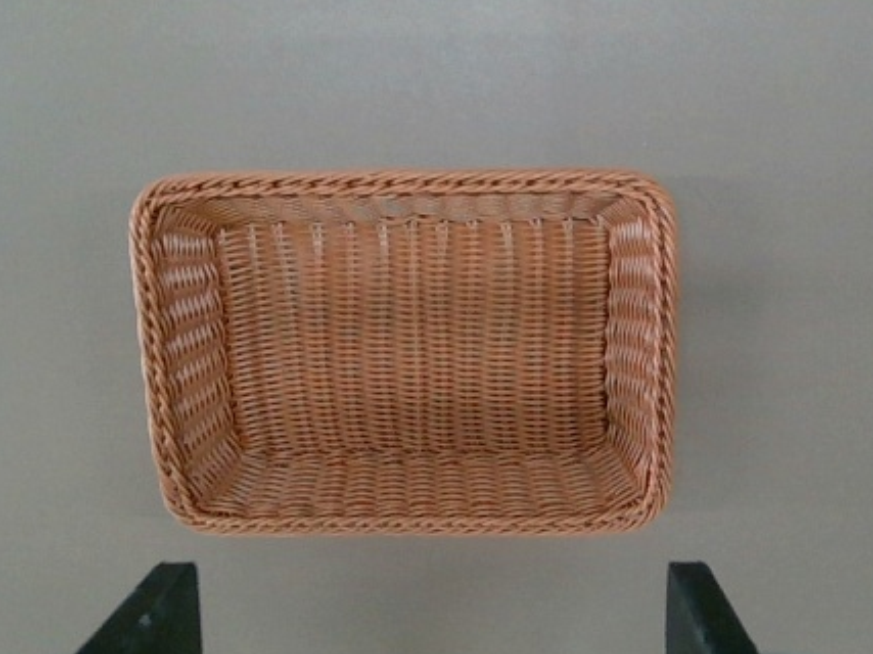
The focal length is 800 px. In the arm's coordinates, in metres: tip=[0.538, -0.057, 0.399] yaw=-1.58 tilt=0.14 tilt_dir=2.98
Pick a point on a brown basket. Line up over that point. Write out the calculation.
Brown basket: at (385, 352)
Spot straight below the gripper: (481, 243)
Gap right in the picture ≈ -0.068 m
Gap up in the picture ≈ -0.077 m
Picture right, in the arm's axes = (cos(yaw), sin(yaw)) = (cos(-1.58), sin(-1.58)) = (-0.009, -1.000)
Picture up, in the arm's axes = (-sin(yaw), cos(yaw)) = (1.000, -0.009)
Move = gap right × picture right + gap up × picture up = -0.068 × (-0.009, -1.000) + (-0.077) × (1.000, -0.009) = (-0.076, 0.069) m
Target = tip + move = (0.538, -0.057) + (-0.076, 0.069) = (0.462, 0.012) m
Length of the move = √((-0.076)² + 0.069²) = 0.103 m
Already lined up (within 0.02 m)? 0.103 ≥ 0.02, so no
